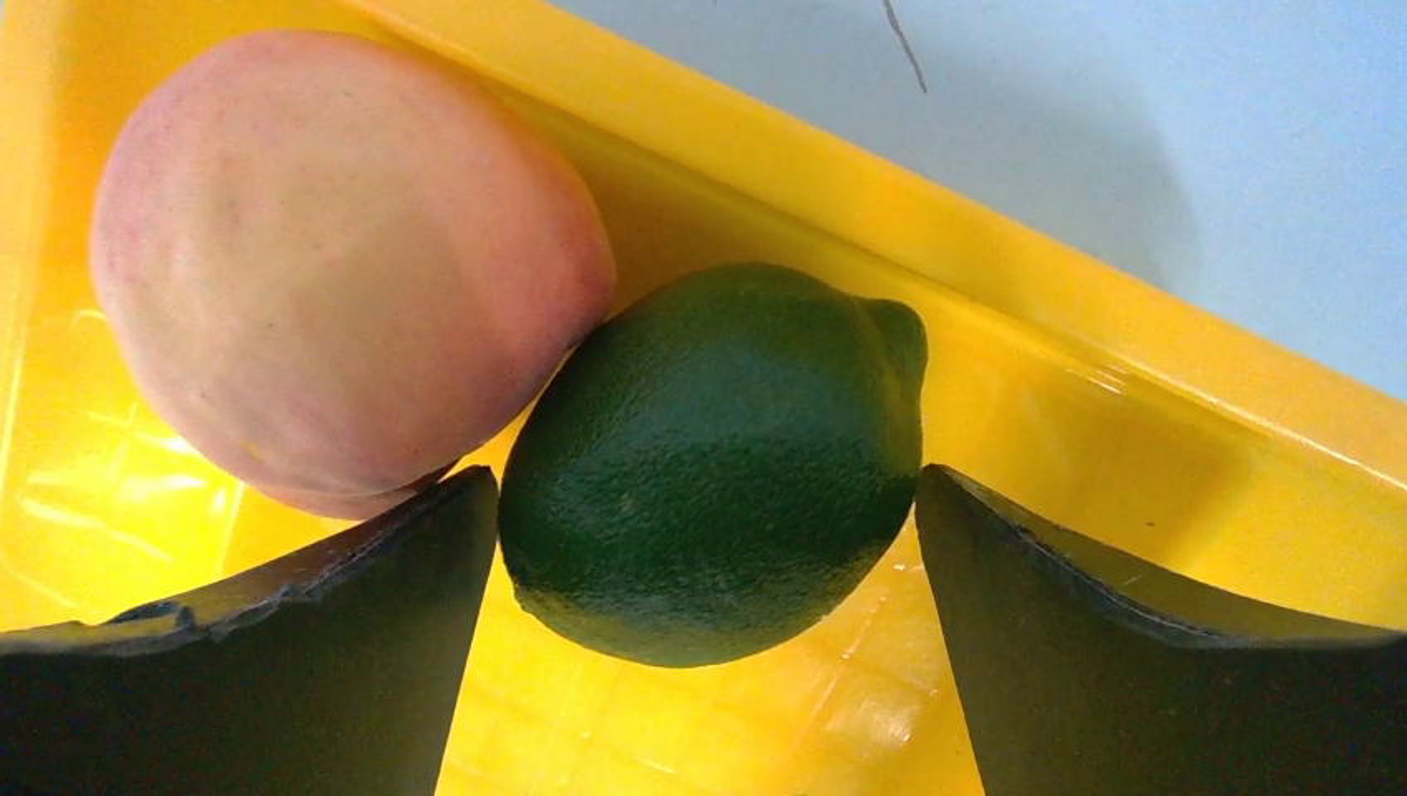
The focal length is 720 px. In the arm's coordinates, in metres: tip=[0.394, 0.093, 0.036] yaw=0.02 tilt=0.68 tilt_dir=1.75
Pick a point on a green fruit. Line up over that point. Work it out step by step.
Green fruit: at (710, 473)
Where the gripper would land: (706, 482)
Error right in the picture ≈ 0.005 m
Error up in the picture ≈ 0.013 m
Picture right, in the arm's axes = (cos(yaw), sin(yaw)) = (cos(0.02), sin(0.02)) = (1.000, 0.020)
Picture up, in the arm's axes = (-sin(yaw), cos(yaw)) = (-0.020, 1.000)
Move = error right × picture right + error up × picture up = 0.005 × (1.000, 0.020) + 0.013 × (-0.020, 1.000) = (0.005, 0.013) m
New position = tip + move = (0.394, 0.093) + (0.005, 0.013) = (0.399, 0.106) m
Length of the move = √(0.005² + 0.013²) = 0.014 m
Lined up before moving (within 0.02 m)? 0.014 < 0.02, so yes
